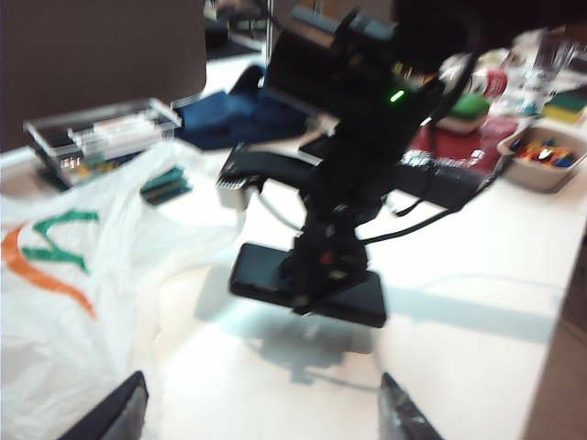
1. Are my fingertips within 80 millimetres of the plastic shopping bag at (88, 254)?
no
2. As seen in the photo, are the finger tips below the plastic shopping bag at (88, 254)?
yes
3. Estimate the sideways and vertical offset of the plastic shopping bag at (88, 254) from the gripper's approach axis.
left: 122 millimetres, down: 62 millimetres
